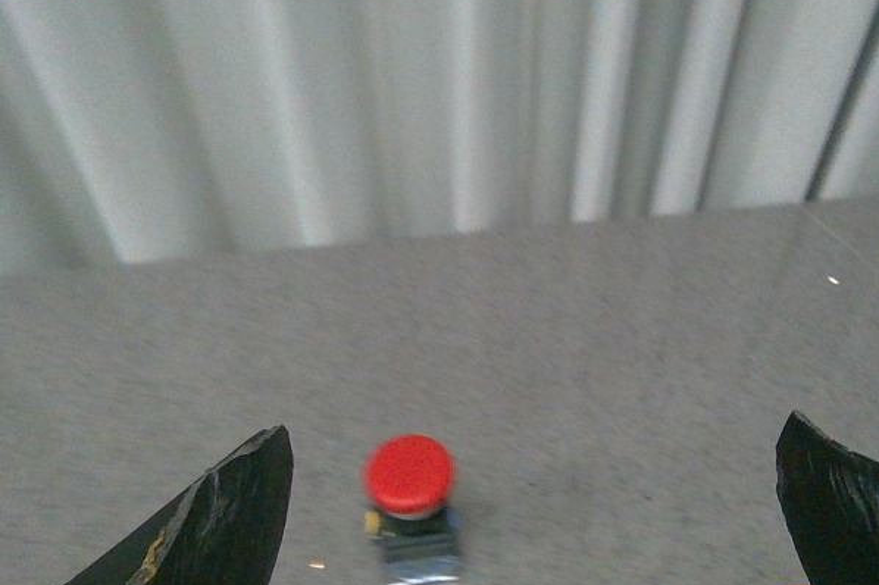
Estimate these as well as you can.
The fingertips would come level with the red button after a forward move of 0.099 m.
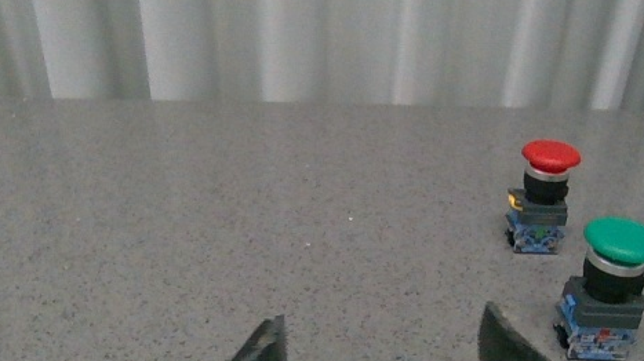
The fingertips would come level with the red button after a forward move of 0.253 m.
